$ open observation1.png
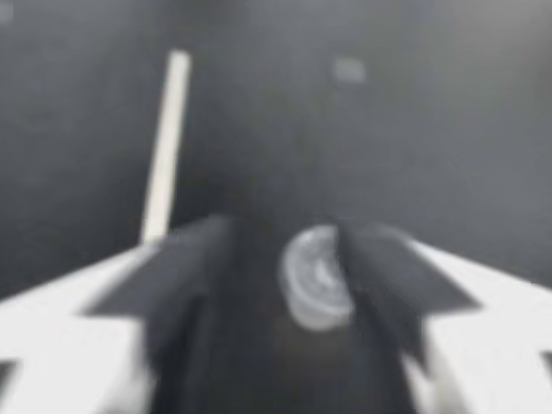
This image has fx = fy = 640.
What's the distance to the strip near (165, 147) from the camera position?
~0.321 meters

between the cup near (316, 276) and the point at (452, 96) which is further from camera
The point at (452, 96)

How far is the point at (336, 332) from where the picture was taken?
~0.284 meters

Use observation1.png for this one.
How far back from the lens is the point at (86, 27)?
~0.357 meters

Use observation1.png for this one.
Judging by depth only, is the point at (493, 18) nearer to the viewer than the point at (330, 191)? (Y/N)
N

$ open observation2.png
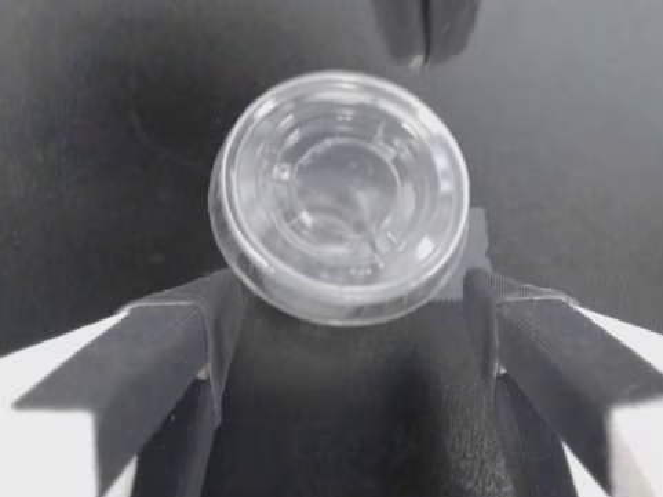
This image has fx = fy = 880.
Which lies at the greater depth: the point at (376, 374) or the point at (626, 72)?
The point at (626, 72)

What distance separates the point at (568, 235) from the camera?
~0.170 meters

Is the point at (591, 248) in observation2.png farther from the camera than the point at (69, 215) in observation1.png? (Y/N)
N

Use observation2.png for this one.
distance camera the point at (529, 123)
~0.179 meters

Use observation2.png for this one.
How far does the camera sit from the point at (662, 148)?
~0.181 meters

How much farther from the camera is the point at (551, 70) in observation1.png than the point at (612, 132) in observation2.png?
0.235 meters

